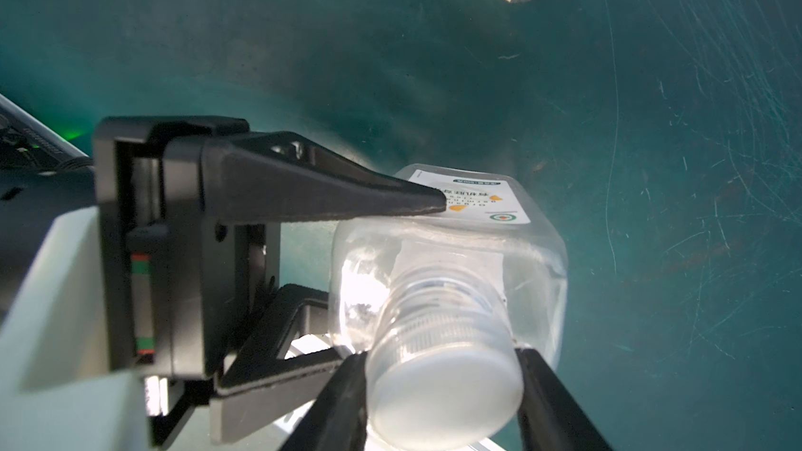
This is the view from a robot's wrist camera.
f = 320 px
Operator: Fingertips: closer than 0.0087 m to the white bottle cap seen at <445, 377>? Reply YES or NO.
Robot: NO
